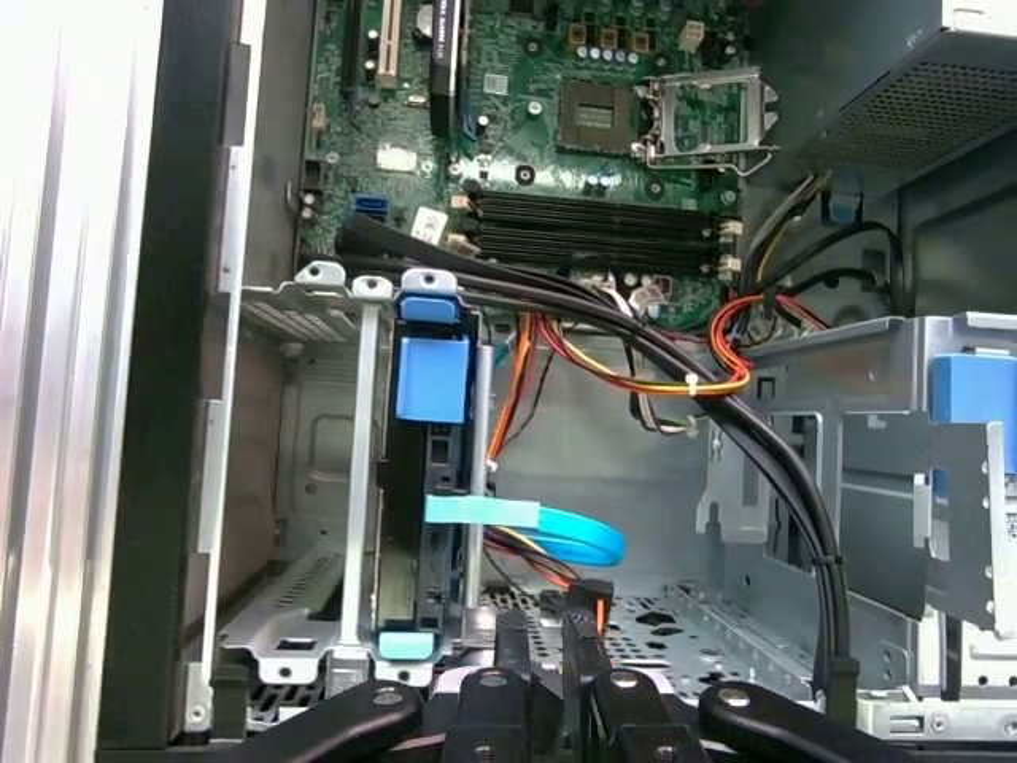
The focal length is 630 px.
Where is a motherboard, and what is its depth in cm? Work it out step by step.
Pixel: (556, 135)
Edges: (307, 129), (735, 167)
Apparent size = sqrt((735 - 307)^2 + (167 - 129)^2) = 430 px
Physical size ≈ 23.5 cm
Depth = focal length * physical size / apparent size = 630 * 23.5 / 430 = 34.4 cm
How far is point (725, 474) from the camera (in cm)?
31.1
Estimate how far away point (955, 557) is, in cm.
19.4
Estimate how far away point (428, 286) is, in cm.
20.1
